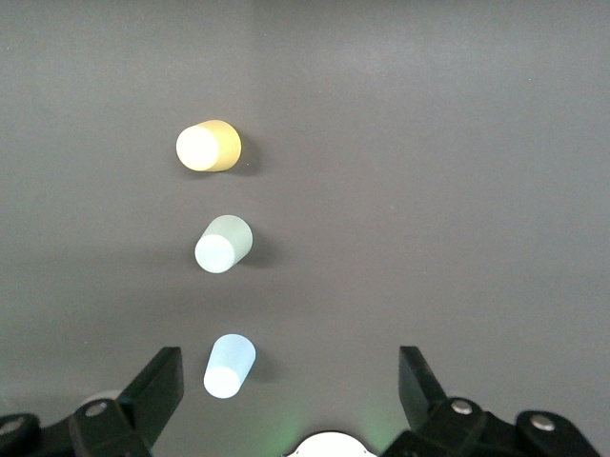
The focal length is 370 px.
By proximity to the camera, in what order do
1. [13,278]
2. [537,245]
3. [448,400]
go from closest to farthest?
[448,400] < [537,245] < [13,278]

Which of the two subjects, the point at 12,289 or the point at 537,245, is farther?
the point at 12,289

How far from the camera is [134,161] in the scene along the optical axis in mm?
566

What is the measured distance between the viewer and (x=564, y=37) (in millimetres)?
501

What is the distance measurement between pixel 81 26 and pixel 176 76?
147mm

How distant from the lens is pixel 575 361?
63.3 cm

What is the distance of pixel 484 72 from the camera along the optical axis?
0.52m

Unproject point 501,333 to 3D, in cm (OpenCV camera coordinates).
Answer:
(33.0, 17.7, 62.3)

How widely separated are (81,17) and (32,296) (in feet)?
1.50

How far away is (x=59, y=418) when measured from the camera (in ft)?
2.29

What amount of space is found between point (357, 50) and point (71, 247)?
548 millimetres

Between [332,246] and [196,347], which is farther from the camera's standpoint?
[196,347]

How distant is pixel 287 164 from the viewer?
0.56 meters

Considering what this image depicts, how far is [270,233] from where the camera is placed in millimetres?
590

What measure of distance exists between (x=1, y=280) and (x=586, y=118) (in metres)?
0.96

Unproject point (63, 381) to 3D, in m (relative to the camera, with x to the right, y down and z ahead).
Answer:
(-0.453, 0.281, 0.677)

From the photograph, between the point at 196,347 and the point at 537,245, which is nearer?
the point at 537,245

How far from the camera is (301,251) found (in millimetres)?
596

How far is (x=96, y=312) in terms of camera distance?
63.7 centimetres

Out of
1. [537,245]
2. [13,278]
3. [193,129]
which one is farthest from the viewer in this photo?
[13,278]

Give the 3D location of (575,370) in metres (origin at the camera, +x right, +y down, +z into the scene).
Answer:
(0.467, 0.246, 0.637)

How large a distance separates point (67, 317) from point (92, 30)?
1.538 ft

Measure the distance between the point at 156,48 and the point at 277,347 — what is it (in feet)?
1.67
